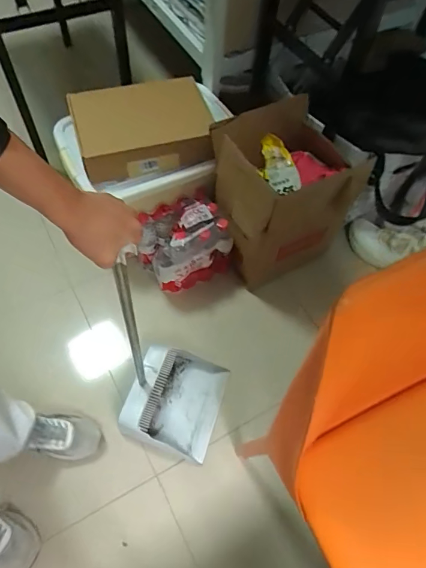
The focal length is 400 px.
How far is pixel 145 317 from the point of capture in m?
1.22

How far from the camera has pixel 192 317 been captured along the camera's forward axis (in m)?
1.24

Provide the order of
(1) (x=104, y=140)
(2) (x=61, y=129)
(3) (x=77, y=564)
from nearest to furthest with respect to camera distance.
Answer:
1. (3) (x=77, y=564)
2. (2) (x=61, y=129)
3. (1) (x=104, y=140)

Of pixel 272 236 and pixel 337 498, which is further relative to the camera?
pixel 272 236

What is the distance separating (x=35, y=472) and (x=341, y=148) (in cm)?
116.5

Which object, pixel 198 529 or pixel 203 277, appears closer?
pixel 198 529

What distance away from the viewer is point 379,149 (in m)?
1.10

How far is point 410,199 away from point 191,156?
84.3 centimetres

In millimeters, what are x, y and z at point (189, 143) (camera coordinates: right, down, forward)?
(-61, -371, 1061)

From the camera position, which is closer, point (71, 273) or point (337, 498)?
point (337, 498)

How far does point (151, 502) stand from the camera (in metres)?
0.97

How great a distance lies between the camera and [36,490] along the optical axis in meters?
0.99

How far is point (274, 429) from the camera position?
0.59 metres

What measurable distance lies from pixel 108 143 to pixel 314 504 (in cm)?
132.3

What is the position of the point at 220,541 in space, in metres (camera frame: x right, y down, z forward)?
(0.017, 0.593, 0.921)

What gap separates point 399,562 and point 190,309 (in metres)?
0.80

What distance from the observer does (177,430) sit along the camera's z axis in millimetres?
1036

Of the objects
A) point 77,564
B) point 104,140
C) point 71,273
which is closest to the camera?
point 77,564

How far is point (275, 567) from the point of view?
0.88 metres

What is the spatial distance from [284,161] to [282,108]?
155mm

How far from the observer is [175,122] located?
4.051ft

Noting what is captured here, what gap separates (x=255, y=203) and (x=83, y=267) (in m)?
0.54

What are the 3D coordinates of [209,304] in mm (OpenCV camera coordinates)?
(-12, 65, 1253)
